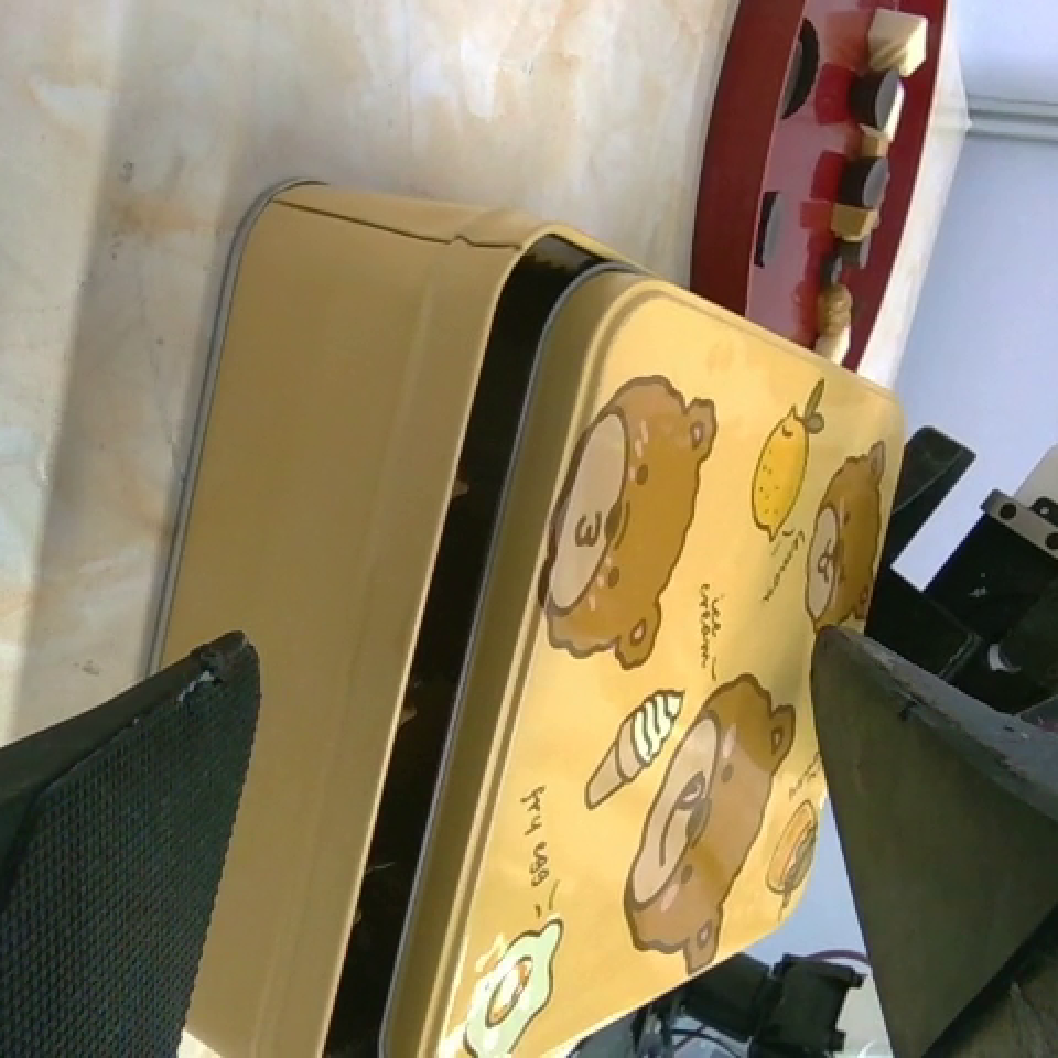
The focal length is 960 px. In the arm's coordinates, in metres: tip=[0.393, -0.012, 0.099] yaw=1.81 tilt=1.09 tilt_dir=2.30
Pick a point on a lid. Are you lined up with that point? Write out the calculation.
Lid: pixel (704, 463)
Where the gripper would land, going straight down: (319, 582)
Offset right in the picture: about 0.078 m
Offset up in the picture: about 0.005 m
Picture right, in the arm's axes = (cos(yaw), sin(yaw)) = (cos(1.81), sin(1.81)) = (-0.237, 0.972)
Picture up, in the arm's axes = (-sin(yaw), cos(yaw)) = (-0.972, -0.237)
Move = offset right * picture right + offset up * picture up = 0.078 * (-0.237, 0.972) + 0.005 * (-0.972, -0.237) = (-0.023, 0.075) m
Goal = tip + move = (0.393, -0.012) + (-0.023, 0.075) = (0.370, 0.063) m
Distance to move = sqrt((-0.023)^2 + 0.075^2) = 0.078 m
Lined up (within 0.02 m)? 0.078 >= 0.02, so no
